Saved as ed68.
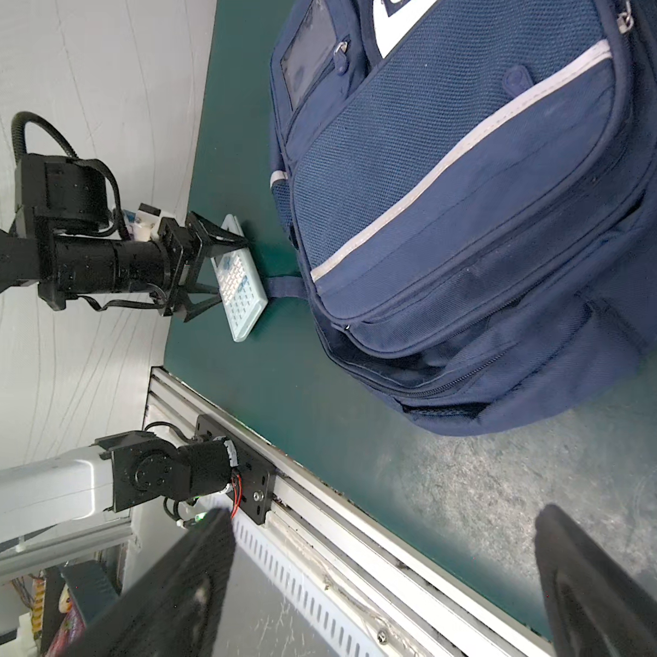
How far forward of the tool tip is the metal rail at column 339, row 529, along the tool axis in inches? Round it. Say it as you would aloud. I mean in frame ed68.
Seven inches.
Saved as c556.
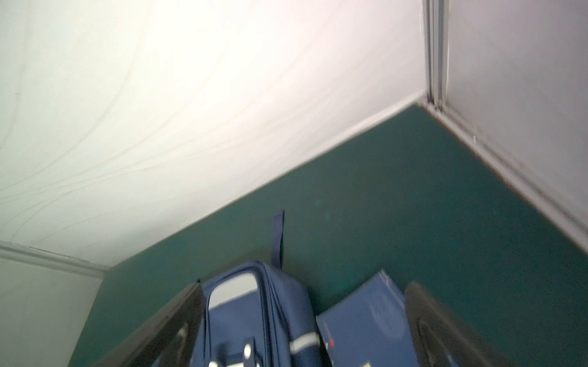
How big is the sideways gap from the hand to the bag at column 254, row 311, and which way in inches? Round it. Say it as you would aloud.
Left: three inches.
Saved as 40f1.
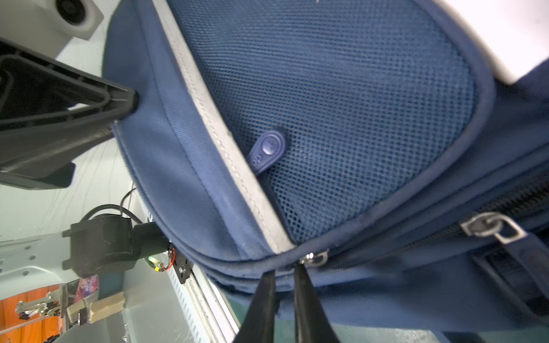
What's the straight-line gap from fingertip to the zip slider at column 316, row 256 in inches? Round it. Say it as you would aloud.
One inch.
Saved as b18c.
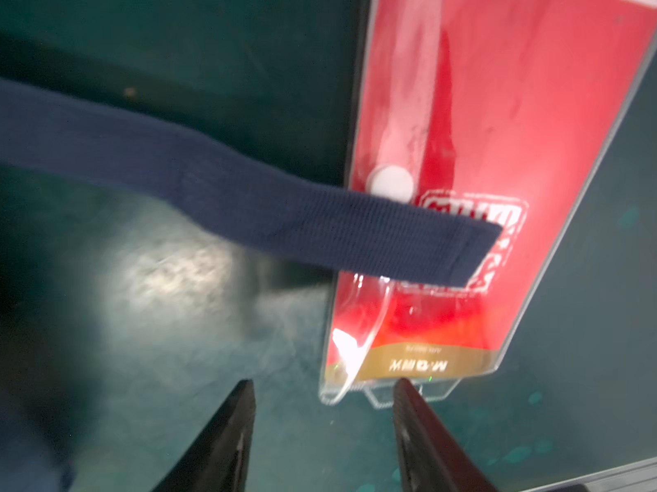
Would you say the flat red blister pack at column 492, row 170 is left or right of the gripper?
Right.
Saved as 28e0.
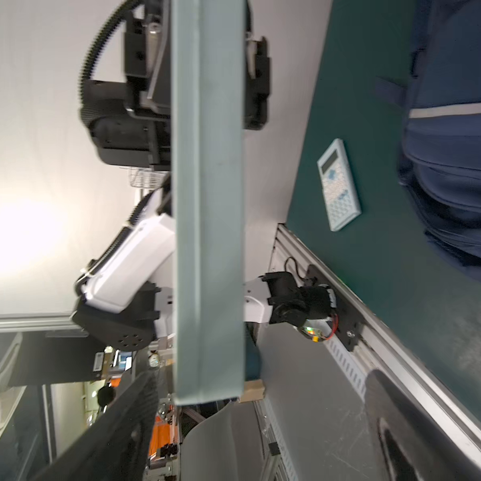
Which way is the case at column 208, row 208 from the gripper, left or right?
Left.
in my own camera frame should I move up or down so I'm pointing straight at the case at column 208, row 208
Up.
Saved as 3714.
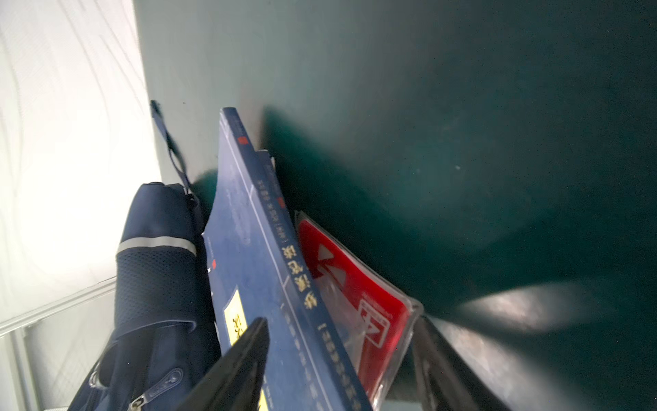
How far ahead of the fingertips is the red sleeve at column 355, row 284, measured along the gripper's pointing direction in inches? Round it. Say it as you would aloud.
One inch.
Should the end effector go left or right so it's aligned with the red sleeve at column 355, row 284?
Right.
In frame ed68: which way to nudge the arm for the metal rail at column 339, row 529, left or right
Left.
